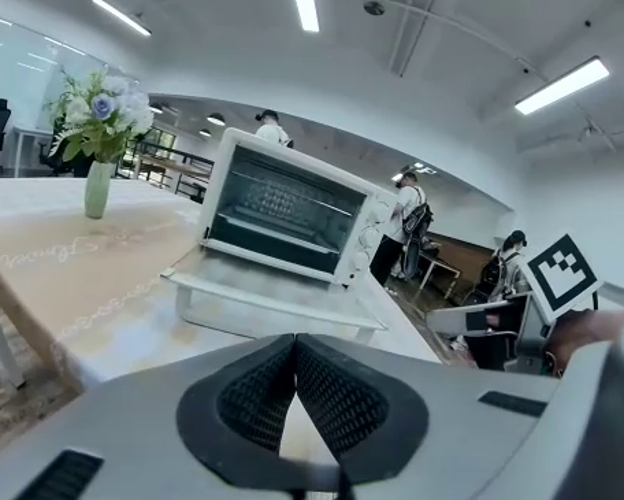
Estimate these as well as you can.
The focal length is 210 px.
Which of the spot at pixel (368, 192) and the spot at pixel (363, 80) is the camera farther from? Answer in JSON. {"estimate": "spot at pixel (363, 80)"}
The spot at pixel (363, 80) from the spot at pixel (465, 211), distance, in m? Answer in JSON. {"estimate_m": 3.63}
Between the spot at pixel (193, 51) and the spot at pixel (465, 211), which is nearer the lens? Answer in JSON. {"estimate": "spot at pixel (193, 51)"}
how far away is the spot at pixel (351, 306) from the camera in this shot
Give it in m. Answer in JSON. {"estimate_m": 0.49}
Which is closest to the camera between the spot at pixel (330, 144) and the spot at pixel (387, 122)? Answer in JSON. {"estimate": "spot at pixel (387, 122)"}
